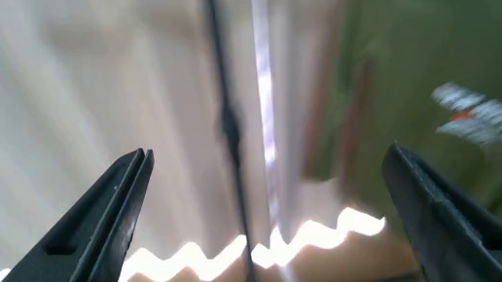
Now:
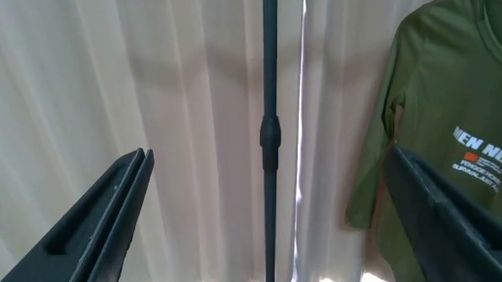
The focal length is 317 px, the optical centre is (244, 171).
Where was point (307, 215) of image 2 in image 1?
[282, 170]
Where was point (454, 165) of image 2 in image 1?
[438, 129]
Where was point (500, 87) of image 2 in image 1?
[500, 39]
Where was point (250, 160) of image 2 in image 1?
[213, 124]
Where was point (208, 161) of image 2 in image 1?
[166, 132]
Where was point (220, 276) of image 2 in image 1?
[201, 237]
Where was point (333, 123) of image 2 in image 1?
[301, 74]
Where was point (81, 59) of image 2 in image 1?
out of view
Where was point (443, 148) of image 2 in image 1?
[427, 109]
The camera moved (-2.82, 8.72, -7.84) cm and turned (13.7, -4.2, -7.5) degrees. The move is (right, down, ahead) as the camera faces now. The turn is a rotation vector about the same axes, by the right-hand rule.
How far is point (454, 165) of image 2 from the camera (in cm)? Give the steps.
Match in image 1: (438, 129)
Lens distortion: small
With the camera's turn undone = (438, 129) rotated by (-13.7, 4.2, 7.5) degrees = (472, 234)
Parallax in y = 234 - 165 = 69 px
Pixels from centre = 234 - 171 = 63 px
Depth = (focal length * move down - pixels from centre * move ahead) / parallax = (317 * 8.72 - 63 * (-7.84)) / 69 = (2764.24 - (-493.92)) / 69 = 3258.16 / 69 = 47.2 cm
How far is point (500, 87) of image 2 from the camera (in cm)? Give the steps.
Match in image 1: (500, 39)
Lens distortion: small
With the camera's turn undone = (500, 39) rotated by (-13.7, 4.2, 7.5) degrees = (535, 151)
Parallax in y = 151 - 87 = 64 px
Pixels from centre = 151 - 171 = -20 px
Depth = (focal length * move down - pixels from centre * move ahead) / parallax = (317 * 8.72 - (-20) * (-7.84)) / 64 = (2764.24 - 156.8) / 64 = 2607.44 / 64 = 40.7 cm
